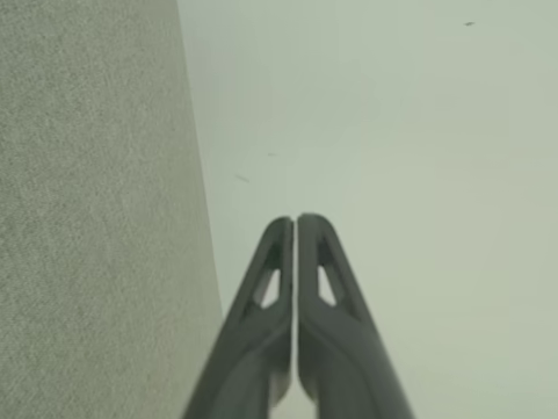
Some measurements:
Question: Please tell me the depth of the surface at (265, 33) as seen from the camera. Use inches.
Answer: 18.2 in from the camera.

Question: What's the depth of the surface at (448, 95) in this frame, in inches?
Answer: 18.3 in.

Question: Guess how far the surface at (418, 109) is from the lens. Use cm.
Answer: Depth: 47.4 cm.

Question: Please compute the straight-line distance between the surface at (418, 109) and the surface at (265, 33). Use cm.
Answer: roughly 14.3 cm

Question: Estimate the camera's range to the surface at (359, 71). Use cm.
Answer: Looks like 46.0 cm.

